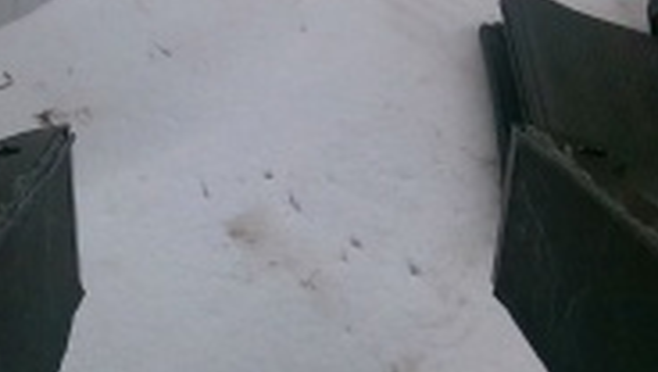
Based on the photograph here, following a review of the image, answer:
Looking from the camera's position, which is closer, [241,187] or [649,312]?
[649,312]

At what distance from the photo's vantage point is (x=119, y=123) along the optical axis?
176 millimetres

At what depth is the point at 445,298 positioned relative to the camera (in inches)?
6.88

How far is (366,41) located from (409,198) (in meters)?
0.061

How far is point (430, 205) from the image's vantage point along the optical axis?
0.193 meters

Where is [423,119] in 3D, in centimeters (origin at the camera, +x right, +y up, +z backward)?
(2.5, 1.8, -21.6)

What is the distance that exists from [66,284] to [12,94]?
8.8 cm

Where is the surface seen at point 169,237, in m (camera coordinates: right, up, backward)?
(-0.033, -0.011, -0.159)

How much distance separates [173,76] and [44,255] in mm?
111

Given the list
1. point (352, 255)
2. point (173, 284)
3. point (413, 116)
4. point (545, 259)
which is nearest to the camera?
point (545, 259)

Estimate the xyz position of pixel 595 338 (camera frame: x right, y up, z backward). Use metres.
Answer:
(0.029, -0.017, -0.091)

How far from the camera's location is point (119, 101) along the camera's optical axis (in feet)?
0.591

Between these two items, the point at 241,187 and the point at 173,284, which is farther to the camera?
the point at 241,187

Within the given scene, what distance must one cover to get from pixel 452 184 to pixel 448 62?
0.053m

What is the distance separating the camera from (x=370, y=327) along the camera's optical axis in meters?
0.162

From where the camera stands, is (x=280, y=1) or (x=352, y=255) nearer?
(x=352, y=255)

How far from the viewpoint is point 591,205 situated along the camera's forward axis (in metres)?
0.092

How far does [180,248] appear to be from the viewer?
15.8cm

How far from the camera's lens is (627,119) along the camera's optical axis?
0.221 m

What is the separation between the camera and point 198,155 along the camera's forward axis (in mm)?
178

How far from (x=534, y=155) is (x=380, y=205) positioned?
0.083 metres

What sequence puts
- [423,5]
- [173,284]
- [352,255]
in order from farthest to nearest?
[423,5]
[352,255]
[173,284]
